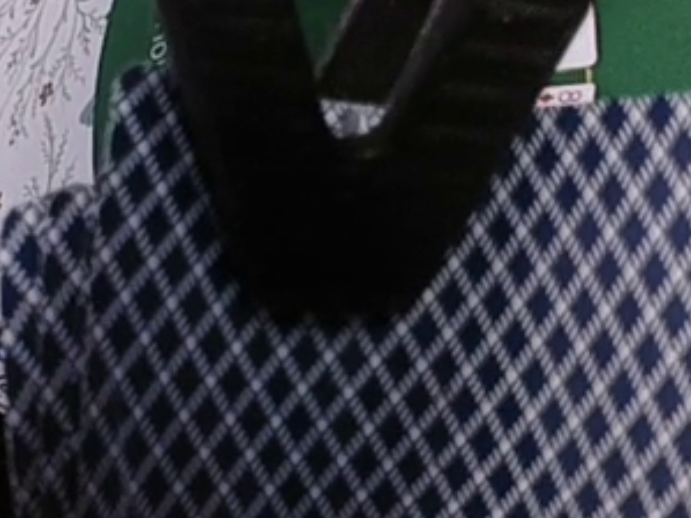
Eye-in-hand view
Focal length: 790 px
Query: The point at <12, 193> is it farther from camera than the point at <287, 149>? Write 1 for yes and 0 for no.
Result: 1
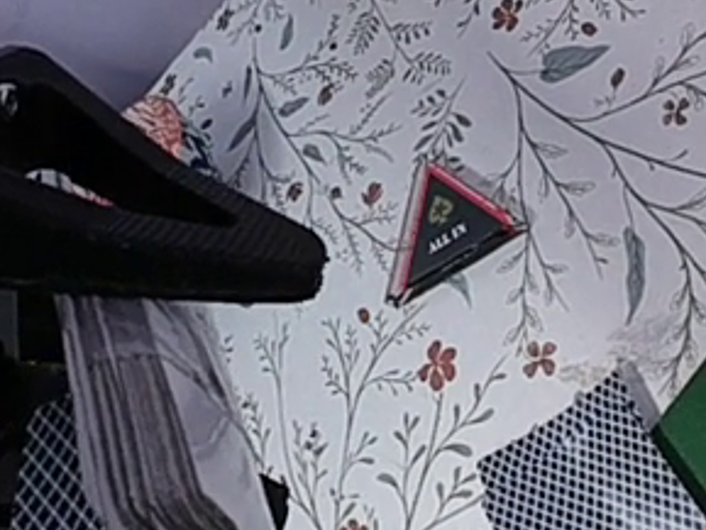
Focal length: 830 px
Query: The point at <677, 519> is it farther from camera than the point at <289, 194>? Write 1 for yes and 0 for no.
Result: 0
